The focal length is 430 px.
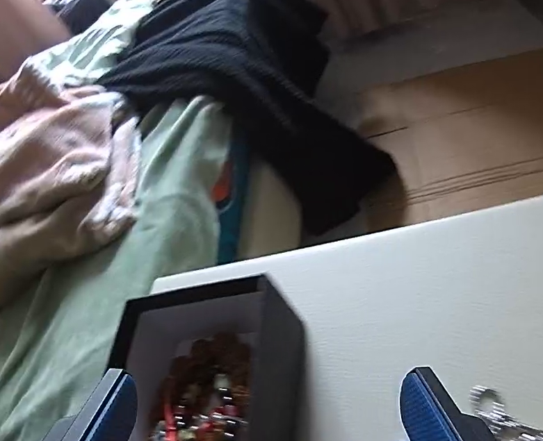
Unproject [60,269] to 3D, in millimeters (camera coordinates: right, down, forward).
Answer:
(-241, 51, 446)

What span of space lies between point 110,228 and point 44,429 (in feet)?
0.715

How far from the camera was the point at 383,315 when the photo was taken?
242mm

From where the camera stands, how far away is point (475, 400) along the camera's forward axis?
0.183 meters

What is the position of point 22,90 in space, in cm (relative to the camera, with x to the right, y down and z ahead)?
(-40.7, -22.5, 60.0)

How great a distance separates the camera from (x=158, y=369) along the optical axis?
26.6 cm

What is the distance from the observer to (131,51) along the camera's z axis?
0.997 meters

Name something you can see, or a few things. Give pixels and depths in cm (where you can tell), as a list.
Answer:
- green sheet [94, 286]: 40.4 cm
- black open box [281, 335]: 22.4 cm
- silver chain [514, 425]

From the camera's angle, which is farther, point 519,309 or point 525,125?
point 525,125

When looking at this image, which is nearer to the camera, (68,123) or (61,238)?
(61,238)

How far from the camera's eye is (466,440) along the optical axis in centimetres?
6.7

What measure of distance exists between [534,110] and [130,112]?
895 millimetres

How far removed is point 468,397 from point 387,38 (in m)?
1.442

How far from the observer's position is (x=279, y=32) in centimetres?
96.7

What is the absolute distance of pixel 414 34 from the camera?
1.332 metres

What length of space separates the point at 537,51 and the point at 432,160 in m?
0.560

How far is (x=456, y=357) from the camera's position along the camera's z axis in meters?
0.204

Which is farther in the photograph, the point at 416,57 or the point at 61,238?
the point at 416,57
